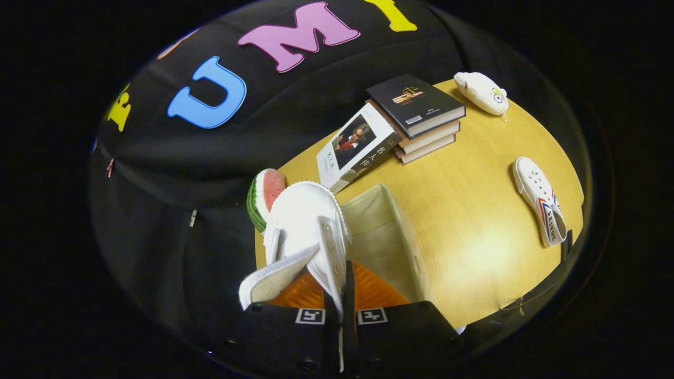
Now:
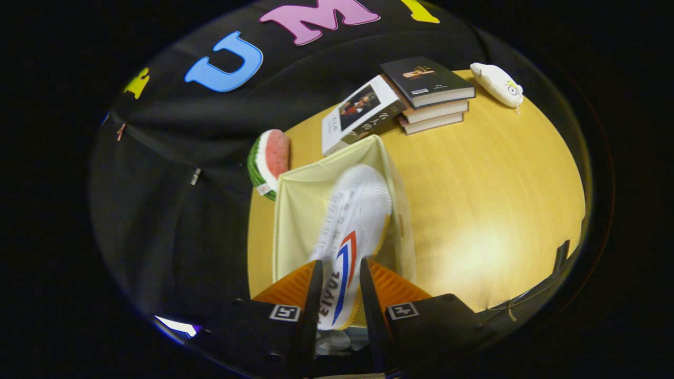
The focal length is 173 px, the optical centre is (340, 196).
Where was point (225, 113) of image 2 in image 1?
[215, 152]
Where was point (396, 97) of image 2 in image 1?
[391, 128]
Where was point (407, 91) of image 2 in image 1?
[401, 121]
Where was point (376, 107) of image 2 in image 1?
[372, 141]
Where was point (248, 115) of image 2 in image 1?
[239, 153]
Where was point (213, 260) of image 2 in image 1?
[224, 299]
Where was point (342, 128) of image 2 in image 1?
[340, 166]
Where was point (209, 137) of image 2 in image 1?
[201, 177]
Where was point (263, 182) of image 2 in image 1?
[266, 226]
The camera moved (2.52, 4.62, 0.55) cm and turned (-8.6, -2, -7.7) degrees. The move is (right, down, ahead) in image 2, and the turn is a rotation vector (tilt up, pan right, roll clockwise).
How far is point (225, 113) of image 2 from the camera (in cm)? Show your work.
Same point in image 1: (215, 152)
Lens distortion: too large to triangulate
Depth ≈ 55.0 cm
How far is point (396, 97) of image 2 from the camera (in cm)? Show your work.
Same point in image 1: (391, 128)
Lens distortion: too large to triangulate
Depth ≈ 29.7 cm
